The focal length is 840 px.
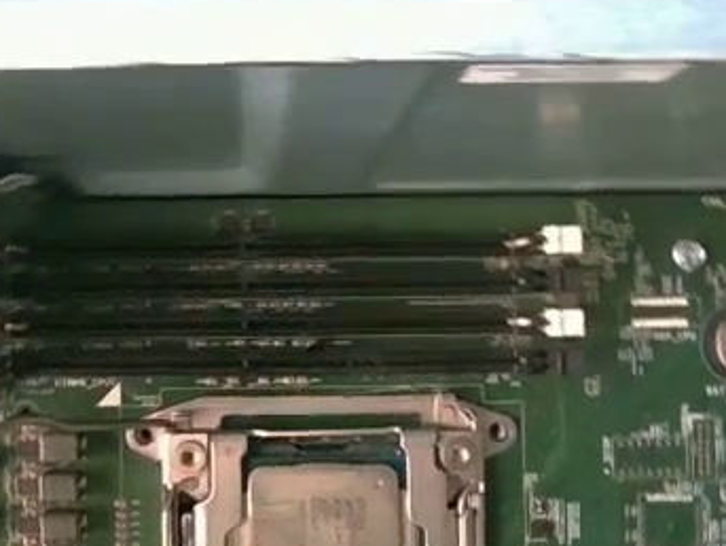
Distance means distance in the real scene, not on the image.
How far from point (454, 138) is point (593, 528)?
4.85 inches

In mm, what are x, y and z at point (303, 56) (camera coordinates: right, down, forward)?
(-6, -20, 77)

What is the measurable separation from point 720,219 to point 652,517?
0.082 meters

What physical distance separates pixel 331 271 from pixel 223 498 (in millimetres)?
65

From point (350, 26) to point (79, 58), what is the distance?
0.082 feet

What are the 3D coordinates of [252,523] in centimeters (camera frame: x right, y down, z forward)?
(-2.8, 6.4, 21.3)

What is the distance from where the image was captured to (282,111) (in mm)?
142

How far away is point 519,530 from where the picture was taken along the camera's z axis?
230 mm

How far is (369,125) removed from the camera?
15.0 centimetres

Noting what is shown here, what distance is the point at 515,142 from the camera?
173 mm

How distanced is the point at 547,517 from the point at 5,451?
5.72 inches

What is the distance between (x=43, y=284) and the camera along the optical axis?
214 mm

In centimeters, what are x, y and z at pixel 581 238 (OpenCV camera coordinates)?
(5.7, -0.9, 23.5)

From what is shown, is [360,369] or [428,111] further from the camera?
[360,369]

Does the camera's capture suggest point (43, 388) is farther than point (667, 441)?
No

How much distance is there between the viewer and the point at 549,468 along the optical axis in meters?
0.232

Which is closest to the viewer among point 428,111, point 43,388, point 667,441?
point 428,111

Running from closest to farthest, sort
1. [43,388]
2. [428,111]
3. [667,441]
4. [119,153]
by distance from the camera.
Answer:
[428,111] → [119,153] → [43,388] → [667,441]

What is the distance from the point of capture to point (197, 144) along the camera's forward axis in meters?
0.170

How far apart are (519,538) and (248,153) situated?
128 millimetres

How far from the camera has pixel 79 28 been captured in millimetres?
74

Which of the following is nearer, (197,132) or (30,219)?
(197,132)

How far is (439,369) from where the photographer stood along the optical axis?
226 mm
